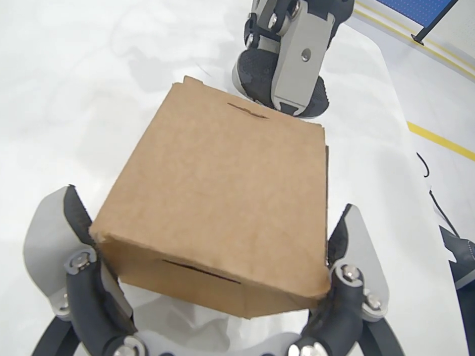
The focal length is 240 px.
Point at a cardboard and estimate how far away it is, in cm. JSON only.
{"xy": [213, 216], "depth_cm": 8.3}
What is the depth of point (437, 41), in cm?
238.7
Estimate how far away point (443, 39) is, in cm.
236.2
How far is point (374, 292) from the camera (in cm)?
7.9
